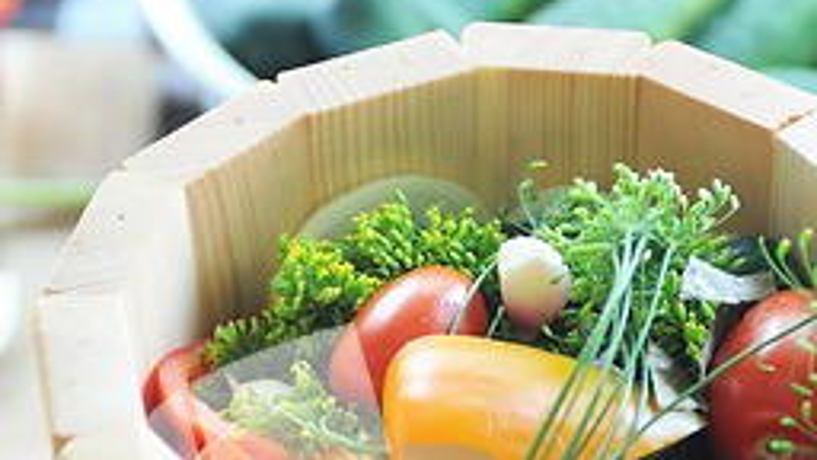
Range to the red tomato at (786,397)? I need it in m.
Its depth is about 0.875m.
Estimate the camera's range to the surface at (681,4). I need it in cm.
Estimated at 119.5cm.
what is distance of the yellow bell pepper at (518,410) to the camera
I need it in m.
0.854m or so.
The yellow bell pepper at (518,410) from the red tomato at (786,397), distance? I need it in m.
~0.076m
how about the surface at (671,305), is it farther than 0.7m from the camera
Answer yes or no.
yes
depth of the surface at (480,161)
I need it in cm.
The surface at (480,161) sits about 94.8cm away.
